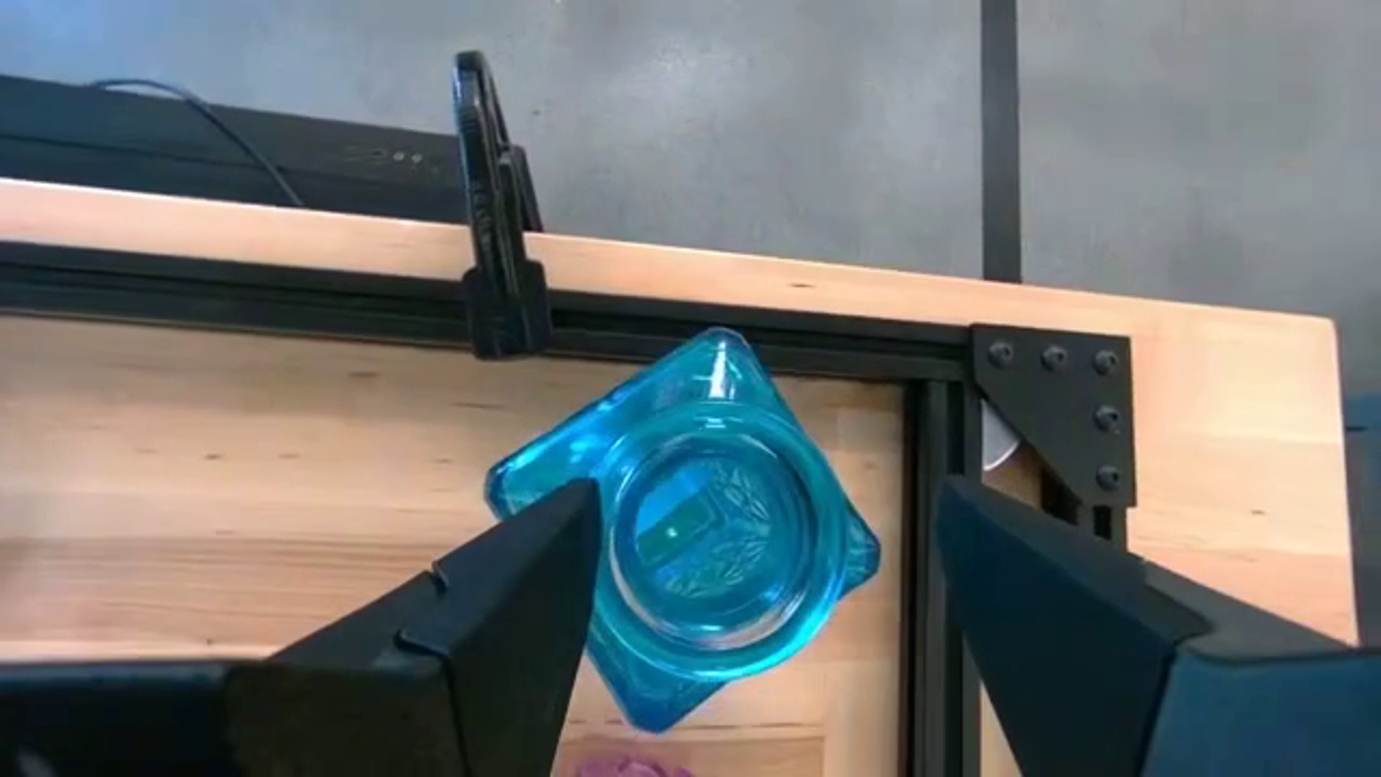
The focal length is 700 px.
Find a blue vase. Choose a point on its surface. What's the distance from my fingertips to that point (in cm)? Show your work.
Where the fingertips would meet: at (770, 509), depth ~ 10.9 cm
Blue vase: at (741, 542), depth ~ 12.7 cm
Ahead = object depth - fingertip depth = 12.7 - 10.9 = 1.8 cm
Right of the fingertips ~ -0.4 cm
Down from the fingertips ~ 0.9 cm
Total distance = sqrt(ahead**2 + right**2 + down**2) = sqrt(1.8**2 + (-0.4)**2 + 0.9**2) = 2.1 cm
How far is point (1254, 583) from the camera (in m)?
0.27
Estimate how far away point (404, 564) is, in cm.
22.5
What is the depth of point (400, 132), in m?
0.57
